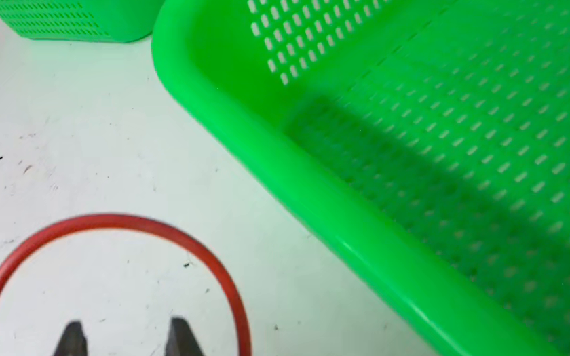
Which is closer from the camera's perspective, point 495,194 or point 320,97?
point 495,194

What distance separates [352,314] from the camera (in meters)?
0.23

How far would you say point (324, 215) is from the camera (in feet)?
0.46

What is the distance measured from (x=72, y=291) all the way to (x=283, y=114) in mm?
157

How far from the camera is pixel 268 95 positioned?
27.6cm

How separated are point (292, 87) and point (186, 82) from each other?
0.11 metres

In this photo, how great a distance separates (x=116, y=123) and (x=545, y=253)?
0.800 ft

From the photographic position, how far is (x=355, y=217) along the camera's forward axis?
0.14m

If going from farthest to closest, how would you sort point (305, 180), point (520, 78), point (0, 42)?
1. point (0, 42)
2. point (520, 78)
3. point (305, 180)

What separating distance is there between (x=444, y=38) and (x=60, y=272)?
10.17 inches

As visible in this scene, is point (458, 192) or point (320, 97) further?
point (320, 97)

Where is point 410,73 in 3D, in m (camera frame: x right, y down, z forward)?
(0.066, -0.057, 0.290)

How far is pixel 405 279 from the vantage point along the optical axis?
128mm

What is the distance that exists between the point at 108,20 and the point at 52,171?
125mm

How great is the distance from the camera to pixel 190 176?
0.930ft

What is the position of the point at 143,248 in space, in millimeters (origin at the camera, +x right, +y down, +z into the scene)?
(-80, 39, 261)

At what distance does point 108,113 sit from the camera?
1.087 feet

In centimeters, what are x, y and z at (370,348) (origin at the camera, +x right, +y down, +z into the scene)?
(2.9, 6.2, 22.1)

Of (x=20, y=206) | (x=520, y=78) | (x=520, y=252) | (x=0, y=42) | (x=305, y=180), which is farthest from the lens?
(x=0, y=42)

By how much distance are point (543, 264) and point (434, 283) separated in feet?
0.38

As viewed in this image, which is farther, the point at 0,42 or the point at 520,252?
the point at 0,42

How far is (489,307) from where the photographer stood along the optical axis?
125 millimetres

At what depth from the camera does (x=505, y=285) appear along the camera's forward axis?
22.4cm
